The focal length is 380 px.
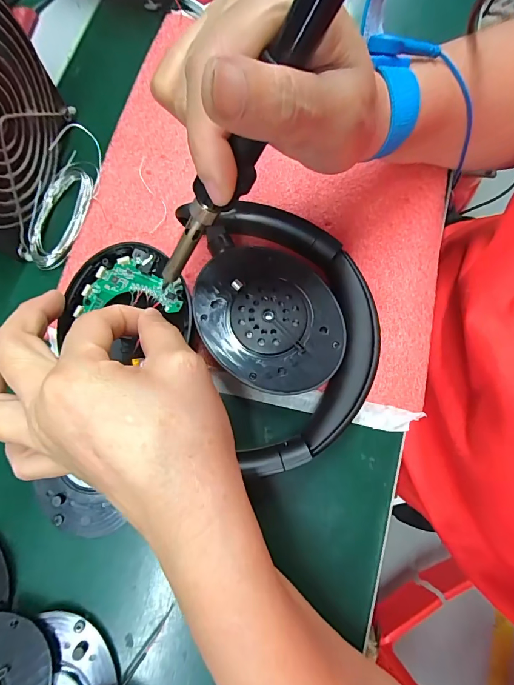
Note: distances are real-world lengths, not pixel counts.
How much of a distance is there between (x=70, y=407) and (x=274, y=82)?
5.02 inches

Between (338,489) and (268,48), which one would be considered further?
(338,489)

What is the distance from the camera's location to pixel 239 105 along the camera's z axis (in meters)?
0.108

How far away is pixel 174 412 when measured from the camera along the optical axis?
5.75 inches

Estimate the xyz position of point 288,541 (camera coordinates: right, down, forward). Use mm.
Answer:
(18, 115, 221)

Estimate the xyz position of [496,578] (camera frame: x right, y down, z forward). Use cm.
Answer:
(12.8, 12.6, 20.5)

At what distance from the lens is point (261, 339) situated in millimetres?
205

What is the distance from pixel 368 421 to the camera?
23.1cm

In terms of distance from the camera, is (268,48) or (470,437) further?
(470,437)

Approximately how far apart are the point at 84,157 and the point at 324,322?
20.4 cm

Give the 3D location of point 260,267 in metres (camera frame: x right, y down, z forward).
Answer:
(0.002, -0.043, 0.215)

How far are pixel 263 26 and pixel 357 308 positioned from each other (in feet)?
0.445

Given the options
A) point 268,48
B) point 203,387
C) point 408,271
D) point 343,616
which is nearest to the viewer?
point 268,48

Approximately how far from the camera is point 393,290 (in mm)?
242

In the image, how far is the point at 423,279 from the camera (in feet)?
0.802

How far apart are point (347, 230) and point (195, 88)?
0.150m

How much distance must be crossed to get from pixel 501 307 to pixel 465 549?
0.145 meters

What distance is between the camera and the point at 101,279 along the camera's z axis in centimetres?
22.3

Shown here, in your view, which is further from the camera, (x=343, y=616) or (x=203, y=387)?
(x=343, y=616)

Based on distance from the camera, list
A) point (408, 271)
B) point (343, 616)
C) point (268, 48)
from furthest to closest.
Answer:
1. point (408, 271)
2. point (343, 616)
3. point (268, 48)

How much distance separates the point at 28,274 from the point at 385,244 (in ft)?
0.776

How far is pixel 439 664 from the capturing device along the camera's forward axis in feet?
2.827

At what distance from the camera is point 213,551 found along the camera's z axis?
0.137m
